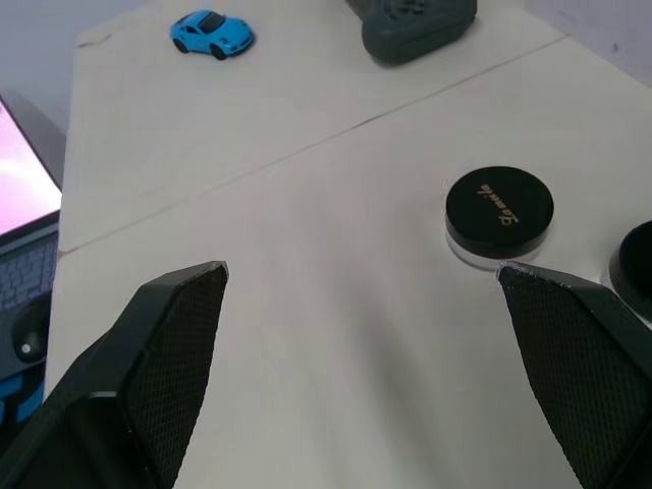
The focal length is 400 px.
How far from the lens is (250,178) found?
12.31 inches

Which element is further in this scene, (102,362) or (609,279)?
(609,279)

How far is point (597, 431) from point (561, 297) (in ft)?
0.075

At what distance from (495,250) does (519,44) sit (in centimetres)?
21.1

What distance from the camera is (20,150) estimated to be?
0.659 m

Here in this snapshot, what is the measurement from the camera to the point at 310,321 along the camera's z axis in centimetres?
22.2

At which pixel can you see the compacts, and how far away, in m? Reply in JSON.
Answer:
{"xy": [499, 207], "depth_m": 0.206}

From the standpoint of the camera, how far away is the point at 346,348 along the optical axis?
0.681ft

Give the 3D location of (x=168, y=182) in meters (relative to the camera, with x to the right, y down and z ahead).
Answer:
(-0.130, -0.048, 0.339)

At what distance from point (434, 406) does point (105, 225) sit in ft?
0.945

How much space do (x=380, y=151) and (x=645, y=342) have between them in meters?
0.241

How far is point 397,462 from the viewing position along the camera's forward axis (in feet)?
0.552

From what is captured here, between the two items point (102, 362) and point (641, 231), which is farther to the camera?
point (641, 231)

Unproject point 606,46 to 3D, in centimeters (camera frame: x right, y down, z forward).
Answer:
(20.0, -13.5, 27.7)

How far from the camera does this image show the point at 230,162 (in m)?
0.331

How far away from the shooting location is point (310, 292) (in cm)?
23.3

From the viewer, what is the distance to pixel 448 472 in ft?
0.502
